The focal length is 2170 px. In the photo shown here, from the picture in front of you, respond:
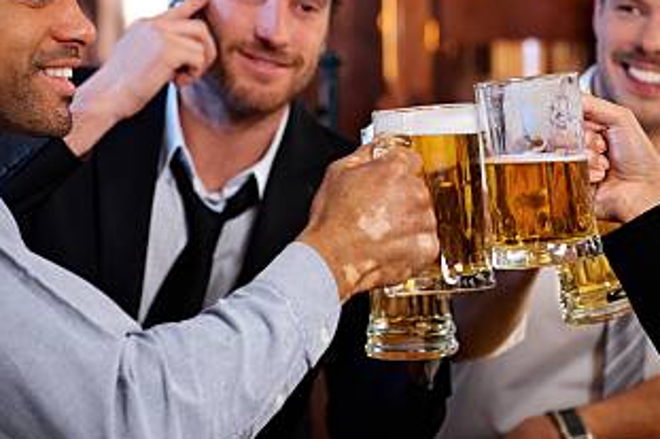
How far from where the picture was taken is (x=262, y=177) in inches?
110

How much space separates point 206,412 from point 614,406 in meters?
1.08

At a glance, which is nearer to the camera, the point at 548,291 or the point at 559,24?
the point at 548,291

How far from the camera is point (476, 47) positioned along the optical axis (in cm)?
512

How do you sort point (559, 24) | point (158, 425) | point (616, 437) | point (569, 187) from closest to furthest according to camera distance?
point (158, 425) → point (569, 187) → point (616, 437) → point (559, 24)

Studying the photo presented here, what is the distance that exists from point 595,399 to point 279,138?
57 centimetres

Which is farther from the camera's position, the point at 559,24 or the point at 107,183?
the point at 559,24

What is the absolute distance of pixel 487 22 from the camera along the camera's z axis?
4.88 m

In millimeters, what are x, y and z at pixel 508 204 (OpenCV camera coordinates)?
(158, -13, 1924)

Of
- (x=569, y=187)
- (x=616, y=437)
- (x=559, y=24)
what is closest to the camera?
(x=569, y=187)

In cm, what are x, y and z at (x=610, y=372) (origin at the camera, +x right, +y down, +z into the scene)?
(38, 21, 293)

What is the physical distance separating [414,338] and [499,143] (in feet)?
0.78

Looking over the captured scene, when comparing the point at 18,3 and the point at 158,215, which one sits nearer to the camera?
the point at 18,3

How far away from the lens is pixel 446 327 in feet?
6.77

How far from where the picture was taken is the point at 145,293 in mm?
2726

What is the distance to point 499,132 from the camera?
1910 millimetres

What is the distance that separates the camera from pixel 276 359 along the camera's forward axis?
1.69 m

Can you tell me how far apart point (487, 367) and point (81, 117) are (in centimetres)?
69

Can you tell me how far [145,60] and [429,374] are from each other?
1.94ft

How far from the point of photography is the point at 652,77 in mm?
3048

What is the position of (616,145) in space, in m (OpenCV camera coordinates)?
(0.27, -0.07, 2.04)

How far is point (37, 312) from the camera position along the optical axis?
159 centimetres

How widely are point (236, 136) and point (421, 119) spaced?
2.95 feet
